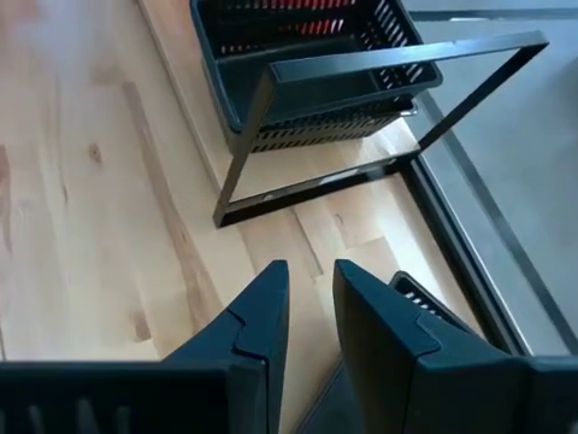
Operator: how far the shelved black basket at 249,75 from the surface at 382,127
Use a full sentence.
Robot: The segment joining the shelved black basket at 249,75 and the surface at 382,127 has a length of 12.0 centimetres.
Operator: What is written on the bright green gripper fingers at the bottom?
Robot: The fingers are dark, not bright green, and no writing is visible.
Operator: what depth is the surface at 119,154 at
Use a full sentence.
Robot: The surface at 119,154 has a depth from the camera of 32.6 centimetres.
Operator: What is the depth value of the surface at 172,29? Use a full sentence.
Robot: From the lens, the surface at 172,29 is about 34.3 centimetres away.
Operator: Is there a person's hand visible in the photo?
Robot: No, there is no hand in view.
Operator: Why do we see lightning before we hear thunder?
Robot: Light travels much faster through air than sound does.
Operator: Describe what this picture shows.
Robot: A dark two-fingered gripper is above a light wooden surface with dark slotted baskets and a dark metal frame.
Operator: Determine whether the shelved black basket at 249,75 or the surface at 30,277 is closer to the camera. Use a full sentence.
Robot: Of the shelved black basket at 249,75 and the surface at 30,277, the camera is closer to the surface at 30,277.
